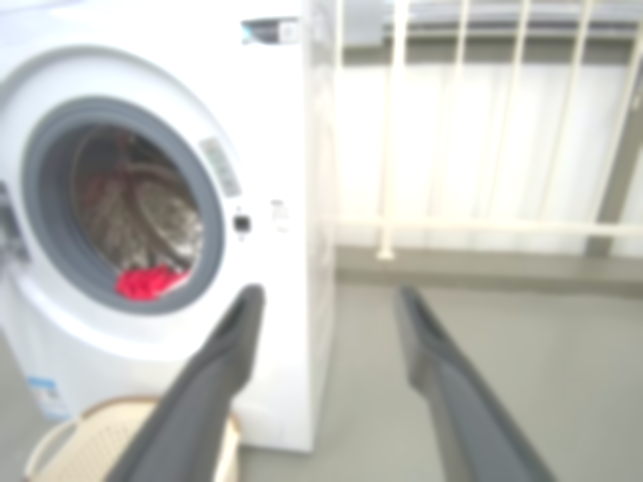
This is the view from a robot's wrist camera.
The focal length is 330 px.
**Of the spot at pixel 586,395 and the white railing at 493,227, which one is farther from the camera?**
the white railing at 493,227

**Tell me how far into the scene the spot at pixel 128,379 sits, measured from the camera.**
approx. 0.59 metres

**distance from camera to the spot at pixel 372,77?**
approx. 1.35 metres

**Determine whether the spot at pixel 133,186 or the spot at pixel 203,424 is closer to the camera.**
the spot at pixel 203,424

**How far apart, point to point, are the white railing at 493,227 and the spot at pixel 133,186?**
approx. 1.30 metres

